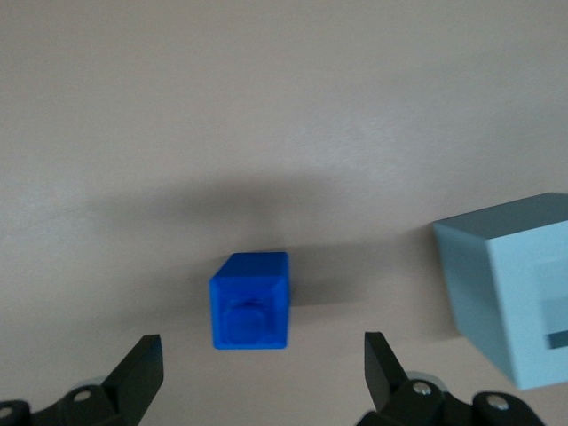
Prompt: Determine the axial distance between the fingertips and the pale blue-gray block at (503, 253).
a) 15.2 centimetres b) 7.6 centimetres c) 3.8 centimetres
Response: c

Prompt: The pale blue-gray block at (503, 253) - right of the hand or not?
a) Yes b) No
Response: a

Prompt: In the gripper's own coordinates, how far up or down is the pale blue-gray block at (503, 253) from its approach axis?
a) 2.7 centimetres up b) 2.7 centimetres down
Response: a

